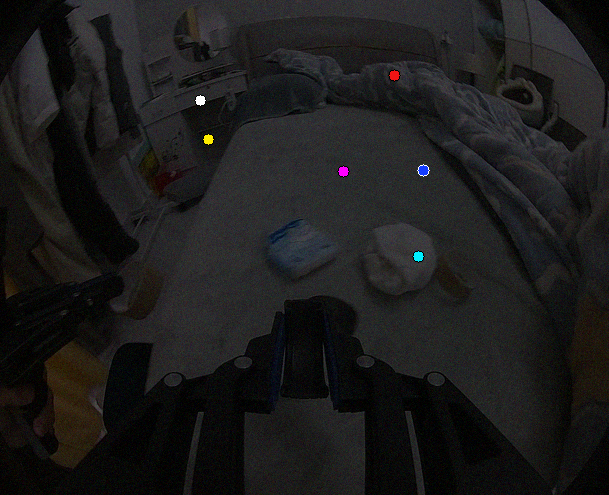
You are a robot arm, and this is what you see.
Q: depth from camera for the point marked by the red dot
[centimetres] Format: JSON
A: {"value_cm": 60.8}
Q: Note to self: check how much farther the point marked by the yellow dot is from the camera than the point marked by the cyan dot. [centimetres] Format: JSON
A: {"value_cm": 141.5}
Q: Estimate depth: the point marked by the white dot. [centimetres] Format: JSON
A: {"value_cm": 115.7}
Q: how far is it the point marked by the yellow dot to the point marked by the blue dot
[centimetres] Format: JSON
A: {"value_cm": 175.5}
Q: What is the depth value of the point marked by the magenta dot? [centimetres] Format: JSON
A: {"value_cm": 39.0}
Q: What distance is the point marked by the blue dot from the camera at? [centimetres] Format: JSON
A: {"value_cm": 37.7}
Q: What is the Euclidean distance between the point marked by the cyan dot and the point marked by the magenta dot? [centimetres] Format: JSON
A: {"value_cm": 25.4}
